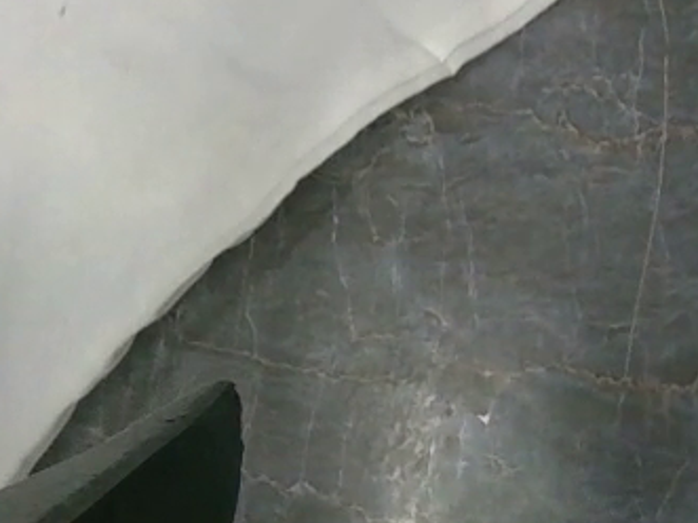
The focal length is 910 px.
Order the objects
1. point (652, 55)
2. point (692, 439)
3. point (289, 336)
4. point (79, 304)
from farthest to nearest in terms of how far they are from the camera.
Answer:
point (79, 304)
point (289, 336)
point (652, 55)
point (692, 439)

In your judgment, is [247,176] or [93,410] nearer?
[247,176]

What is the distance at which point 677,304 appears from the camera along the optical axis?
213 mm

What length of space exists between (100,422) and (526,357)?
13.0 cm

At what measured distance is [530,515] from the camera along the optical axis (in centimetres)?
22.0

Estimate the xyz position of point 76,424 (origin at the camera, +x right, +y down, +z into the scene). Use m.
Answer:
(-0.078, 0.049, 0.283)

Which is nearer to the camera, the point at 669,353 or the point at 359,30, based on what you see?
the point at 669,353

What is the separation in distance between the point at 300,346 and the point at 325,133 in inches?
2.31

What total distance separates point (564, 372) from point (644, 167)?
0.06 m

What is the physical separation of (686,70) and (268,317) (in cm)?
13.0

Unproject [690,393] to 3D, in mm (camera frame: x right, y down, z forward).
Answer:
(82, 32, 208)

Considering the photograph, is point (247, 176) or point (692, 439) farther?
point (247, 176)

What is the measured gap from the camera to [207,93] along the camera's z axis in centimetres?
27.3

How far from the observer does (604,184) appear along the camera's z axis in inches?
8.89

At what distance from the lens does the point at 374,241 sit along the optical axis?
0.823ft

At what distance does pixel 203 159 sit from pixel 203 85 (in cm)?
2.4

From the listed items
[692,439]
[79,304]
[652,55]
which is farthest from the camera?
[79,304]

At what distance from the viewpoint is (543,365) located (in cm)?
22.5

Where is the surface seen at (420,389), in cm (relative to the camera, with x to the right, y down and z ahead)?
(1.9, 3.3, 23.8)

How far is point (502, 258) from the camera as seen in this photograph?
234 mm

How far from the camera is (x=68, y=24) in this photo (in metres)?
0.29

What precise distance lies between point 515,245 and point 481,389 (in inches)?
1.50

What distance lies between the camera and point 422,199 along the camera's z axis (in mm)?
247
